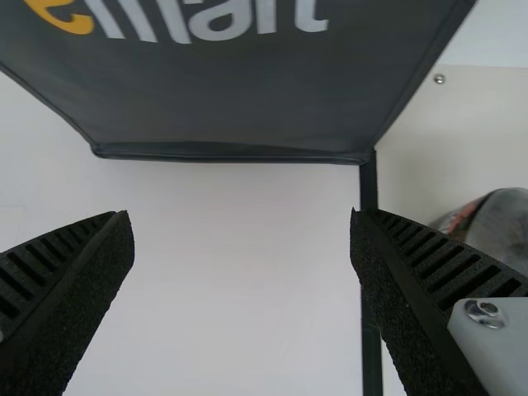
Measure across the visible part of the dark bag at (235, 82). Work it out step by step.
Real span ≈ 28.8 cm
Edge pixels: (16, 82), (421, 82)
Apparent span = 421 − 16 = 405 px
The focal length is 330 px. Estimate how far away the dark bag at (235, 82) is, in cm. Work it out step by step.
Depth = focal length × real span ÷ apparent span = 330 × 28.8 ÷ 405 = 23.5 cm
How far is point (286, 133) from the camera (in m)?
0.284
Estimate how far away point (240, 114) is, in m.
0.251
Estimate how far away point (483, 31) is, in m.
0.331
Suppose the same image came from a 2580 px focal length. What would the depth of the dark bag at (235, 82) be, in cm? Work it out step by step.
Depth = focal length × real span ÷ apparent span = 2580 × 28.8 ÷ 405 = 183.5 cm
